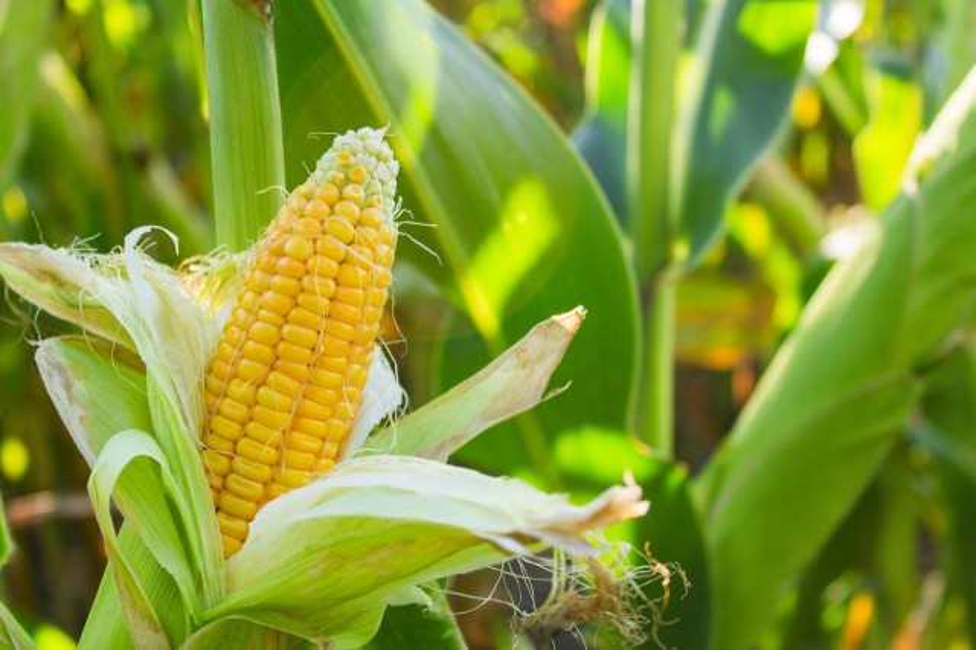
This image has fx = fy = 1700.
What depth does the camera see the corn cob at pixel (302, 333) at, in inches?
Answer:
approximately 23.7 in
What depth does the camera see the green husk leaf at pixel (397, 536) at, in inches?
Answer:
approximately 21.5 in
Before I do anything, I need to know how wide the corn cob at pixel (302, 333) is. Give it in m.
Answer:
approximately 0.052 m
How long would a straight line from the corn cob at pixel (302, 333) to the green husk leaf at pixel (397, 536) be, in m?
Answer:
approximately 0.093 m
